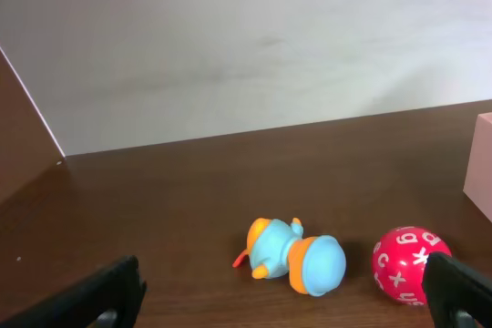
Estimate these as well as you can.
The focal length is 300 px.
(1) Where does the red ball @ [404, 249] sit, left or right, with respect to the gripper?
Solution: I'm going with right.
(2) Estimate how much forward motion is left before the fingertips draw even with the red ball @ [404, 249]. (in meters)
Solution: The red ball @ [404, 249] is 0.109 m ahead.
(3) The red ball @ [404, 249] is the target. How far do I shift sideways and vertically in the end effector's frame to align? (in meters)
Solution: Shift 0.093 m to the right and 0.090 m down.
